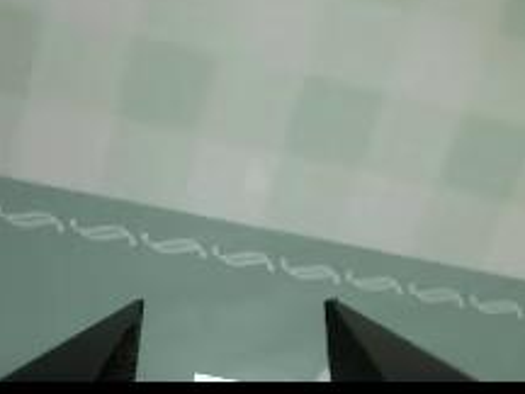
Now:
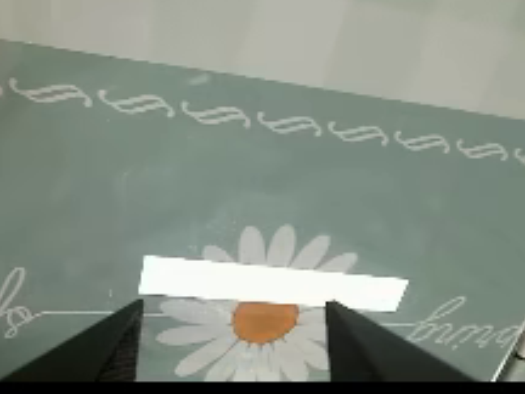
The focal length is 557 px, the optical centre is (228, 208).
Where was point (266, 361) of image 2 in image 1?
out of view
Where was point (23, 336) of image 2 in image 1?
out of view
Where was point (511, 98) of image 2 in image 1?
out of view
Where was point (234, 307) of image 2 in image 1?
out of view
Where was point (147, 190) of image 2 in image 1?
[240, 334]
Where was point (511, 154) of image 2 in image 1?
out of view
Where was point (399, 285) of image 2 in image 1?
out of view
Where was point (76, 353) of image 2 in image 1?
on the gripper
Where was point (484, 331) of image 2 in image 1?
out of view
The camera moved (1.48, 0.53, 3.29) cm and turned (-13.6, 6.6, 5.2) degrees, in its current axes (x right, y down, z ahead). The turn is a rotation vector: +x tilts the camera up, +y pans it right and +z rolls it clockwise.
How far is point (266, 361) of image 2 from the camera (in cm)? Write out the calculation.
Match in image 1: out of view, so can't triangulate
Estimated depth ≈ 35.2 cm
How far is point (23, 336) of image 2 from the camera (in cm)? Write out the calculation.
Match in image 1: out of view, so can't triangulate
Estimated depth ≈ 30.4 cm
